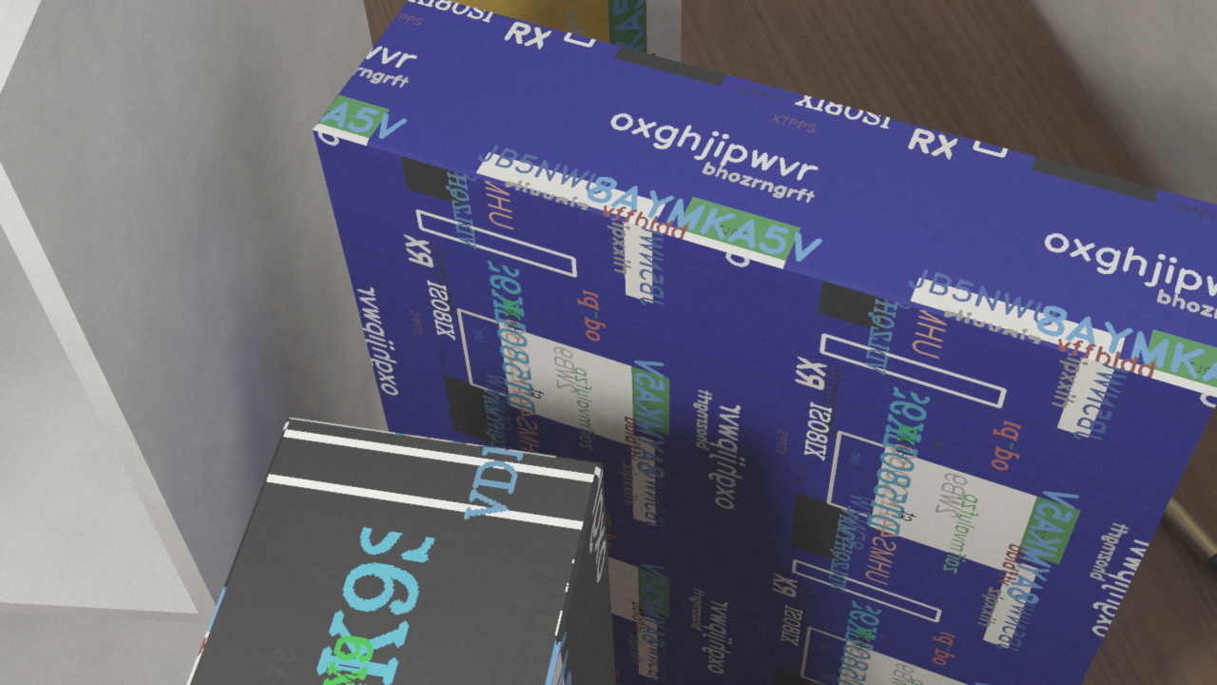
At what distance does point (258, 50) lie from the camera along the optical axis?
39.7cm

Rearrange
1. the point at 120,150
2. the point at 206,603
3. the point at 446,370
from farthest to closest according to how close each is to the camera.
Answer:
the point at 446,370, the point at 206,603, the point at 120,150

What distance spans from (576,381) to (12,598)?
15.0 cm

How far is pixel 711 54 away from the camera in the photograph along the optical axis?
2.483ft

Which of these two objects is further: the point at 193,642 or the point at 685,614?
the point at 193,642

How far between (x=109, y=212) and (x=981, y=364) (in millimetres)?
179

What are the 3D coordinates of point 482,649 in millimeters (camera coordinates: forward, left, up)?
(249, 20, -48)

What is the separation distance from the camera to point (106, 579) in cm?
39.4

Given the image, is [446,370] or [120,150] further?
[446,370]

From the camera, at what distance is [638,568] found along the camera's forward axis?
462 millimetres

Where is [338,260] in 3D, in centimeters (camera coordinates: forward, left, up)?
(48.9, 8.4, 2.5)

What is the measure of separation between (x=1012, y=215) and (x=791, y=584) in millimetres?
139

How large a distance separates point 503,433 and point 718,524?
0.064m

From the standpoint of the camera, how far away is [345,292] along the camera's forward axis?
0.501 m

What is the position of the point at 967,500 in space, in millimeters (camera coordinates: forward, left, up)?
(369, -84, -37)

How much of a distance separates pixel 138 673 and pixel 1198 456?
15.99 inches

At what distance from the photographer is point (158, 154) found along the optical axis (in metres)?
0.331

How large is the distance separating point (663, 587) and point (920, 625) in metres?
0.080

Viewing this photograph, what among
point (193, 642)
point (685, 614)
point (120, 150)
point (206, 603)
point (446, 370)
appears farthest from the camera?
point (193, 642)

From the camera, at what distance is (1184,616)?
571mm

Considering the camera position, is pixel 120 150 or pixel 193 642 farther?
pixel 193 642

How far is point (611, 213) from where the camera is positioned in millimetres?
342

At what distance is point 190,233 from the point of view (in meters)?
0.353
